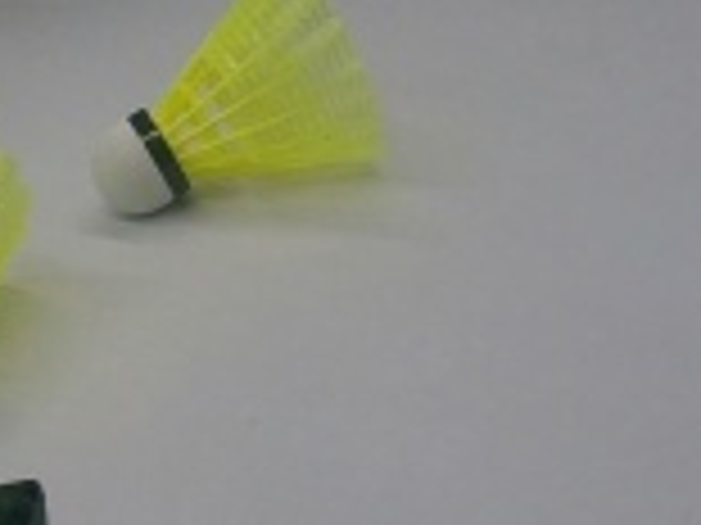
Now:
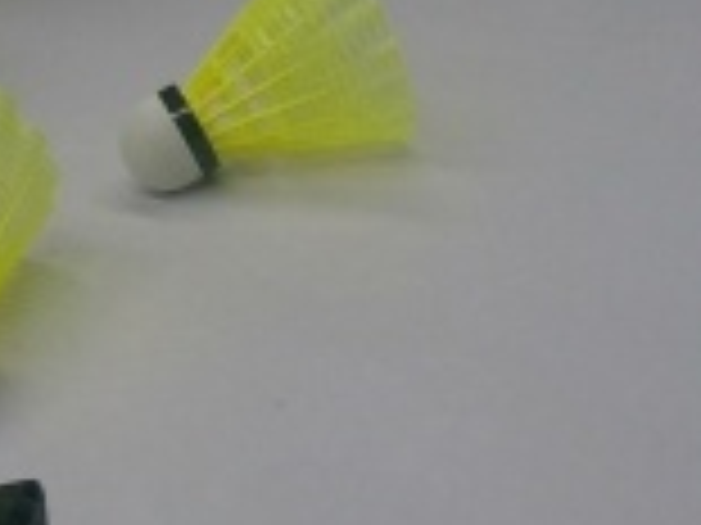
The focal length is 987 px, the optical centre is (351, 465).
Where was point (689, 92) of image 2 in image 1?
[651, 107]
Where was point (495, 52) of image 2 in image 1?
[460, 71]
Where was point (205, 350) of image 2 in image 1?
[179, 370]
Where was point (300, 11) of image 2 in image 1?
[267, 35]
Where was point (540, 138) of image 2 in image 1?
[506, 154]
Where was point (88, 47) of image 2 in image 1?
[58, 73]
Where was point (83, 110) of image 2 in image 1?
[55, 136]
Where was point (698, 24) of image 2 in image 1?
[659, 41]
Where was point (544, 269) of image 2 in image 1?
[512, 283]
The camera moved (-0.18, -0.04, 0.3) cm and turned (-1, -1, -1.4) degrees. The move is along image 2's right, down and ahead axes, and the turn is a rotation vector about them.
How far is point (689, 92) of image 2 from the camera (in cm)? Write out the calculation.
Match in image 1: (651, 107)
Lens distortion: small
With the camera's turn undone = (651, 107) rotated by (1, 1, 1.4) degrees = (681, 93)
Parallax in x = 681 - 689 = -8 px, too small to triangulate
Depth ≈ 32.2 cm
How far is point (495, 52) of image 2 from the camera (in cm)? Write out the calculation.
Match in image 1: (460, 71)
Lens distortion: small
With the camera's turn undone = (460, 71) rotated by (1, 1, 1.4) degrees = (488, 53)
Parallax in x = 488 - 495 = -7 px, too small to triangulate
Depth ≈ 36.0 cm
